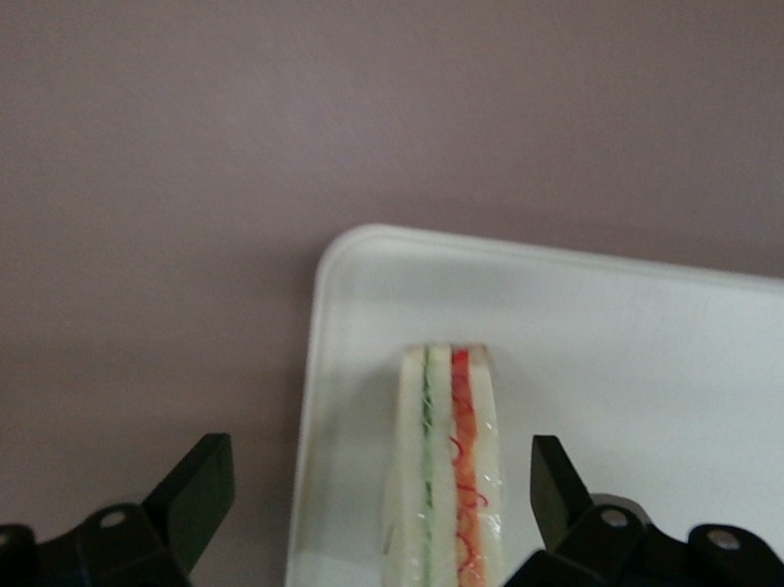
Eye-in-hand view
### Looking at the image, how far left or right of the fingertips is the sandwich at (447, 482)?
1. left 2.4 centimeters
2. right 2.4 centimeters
2

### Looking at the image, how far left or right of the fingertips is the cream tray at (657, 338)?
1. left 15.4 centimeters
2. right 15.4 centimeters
2

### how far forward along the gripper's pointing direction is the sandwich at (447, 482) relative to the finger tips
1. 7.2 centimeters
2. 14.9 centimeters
1

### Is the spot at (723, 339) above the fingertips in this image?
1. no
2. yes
2

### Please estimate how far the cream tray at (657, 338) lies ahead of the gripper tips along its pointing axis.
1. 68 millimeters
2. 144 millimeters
2

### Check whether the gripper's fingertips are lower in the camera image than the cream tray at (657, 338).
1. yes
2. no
1

